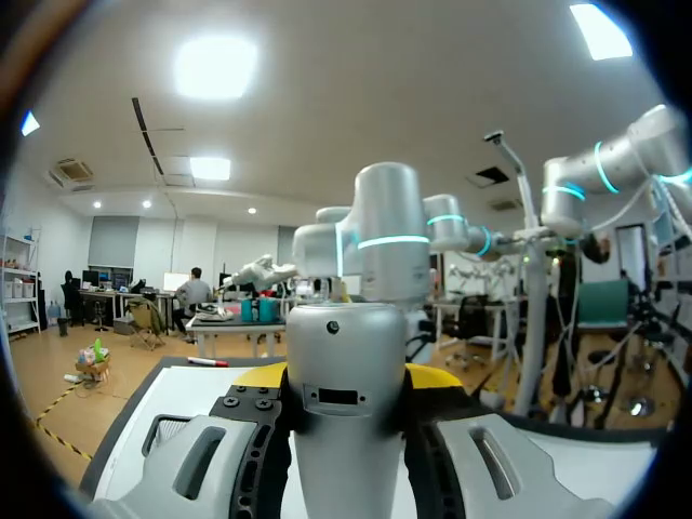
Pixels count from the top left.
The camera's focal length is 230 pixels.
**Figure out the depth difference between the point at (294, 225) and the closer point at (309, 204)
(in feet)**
3.3

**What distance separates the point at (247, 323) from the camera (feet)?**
4.6

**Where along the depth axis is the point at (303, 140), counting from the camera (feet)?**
7.6

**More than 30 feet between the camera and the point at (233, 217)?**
No

